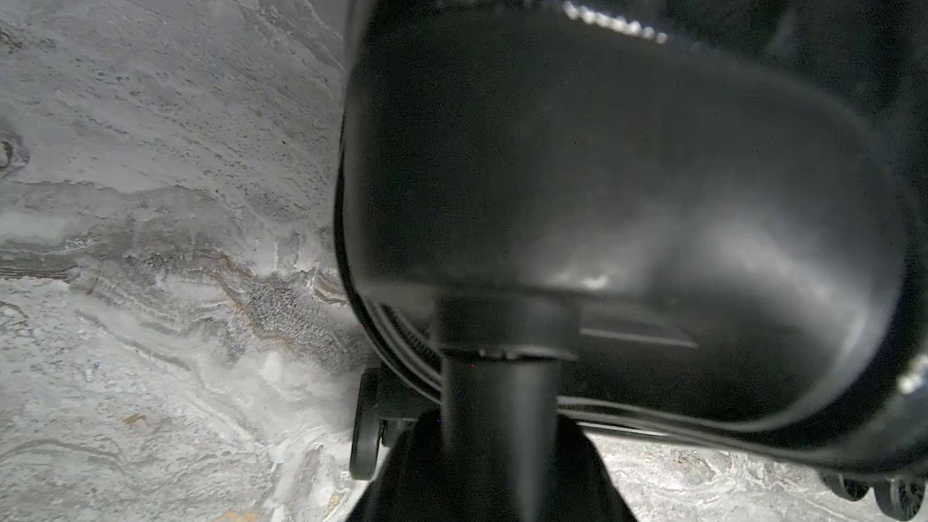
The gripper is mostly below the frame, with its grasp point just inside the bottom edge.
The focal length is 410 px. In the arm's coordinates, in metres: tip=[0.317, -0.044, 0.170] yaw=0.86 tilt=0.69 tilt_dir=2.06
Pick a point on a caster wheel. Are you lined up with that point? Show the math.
Caster wheel: at (892, 507)
Going straight down, the gripper lands at: (425, 420)
Offset right in the picture ≈ 0.345 m
Offset up in the picture ≈ -0.070 m
Picture right, in the arm's axes = (cos(yaw), sin(yaw)) = (cos(0.86), sin(0.86)) = (0.652, 0.758)
Picture up, in the arm's axes = (-sin(yaw), cos(yaw)) = (-0.758, 0.652)
Move = offset right × picture right + offset up × picture up = 0.345 × (0.652, 0.758) + (-0.070) × (-0.758, 0.652) = (0.278, 0.216) m
Goal = tip + move = (0.317, -0.044) + (0.278, 0.216) = (0.595, 0.172) m
Distance to move = √(0.278² + 0.216²) = 0.352 m
Lined up (within 0.02 m)? 0.352 ≥ 0.02, so no
